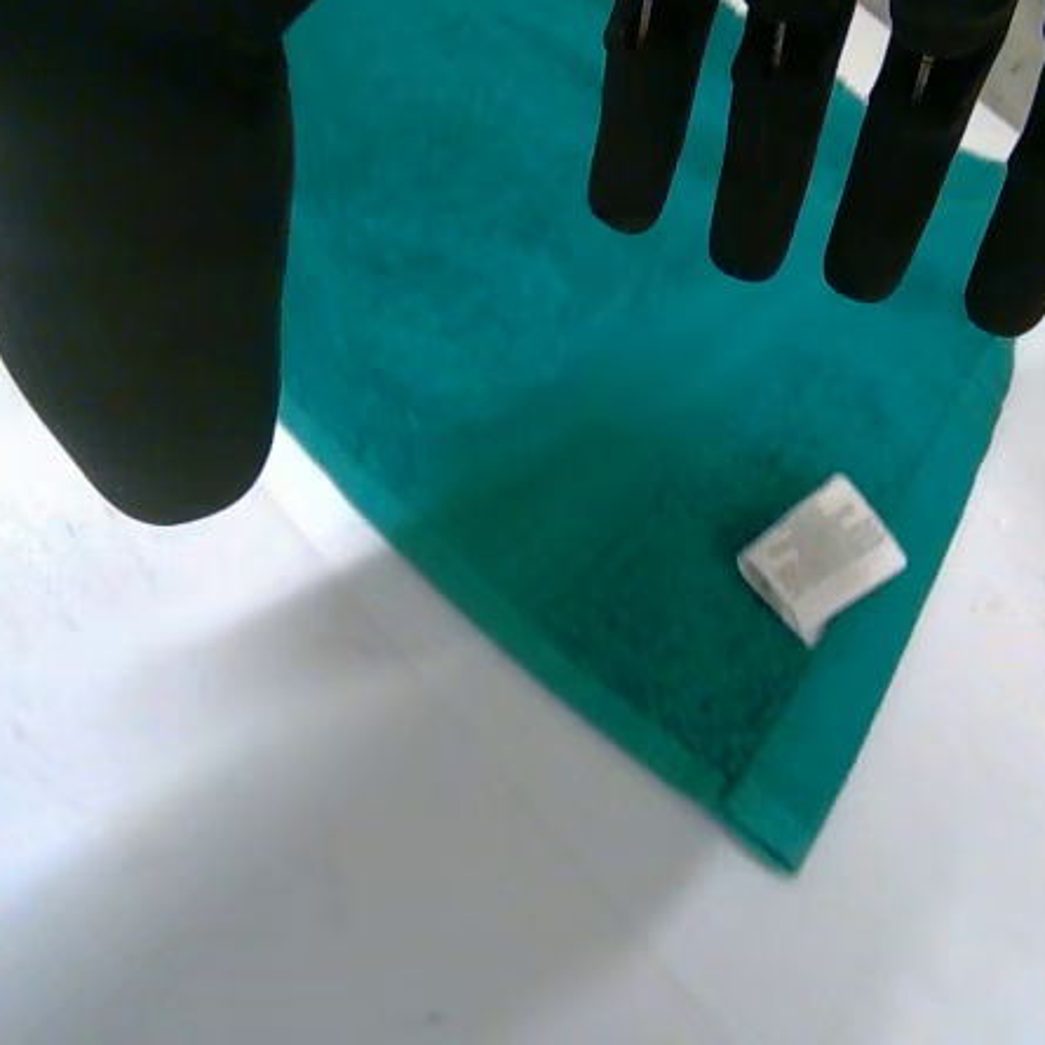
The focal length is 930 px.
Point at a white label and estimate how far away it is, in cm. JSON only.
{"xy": [820, 557], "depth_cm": 21.1}
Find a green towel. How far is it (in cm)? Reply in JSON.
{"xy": [578, 386], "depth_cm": 22.3}
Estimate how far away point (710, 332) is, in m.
0.257
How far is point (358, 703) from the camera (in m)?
0.155
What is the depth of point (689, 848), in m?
0.164
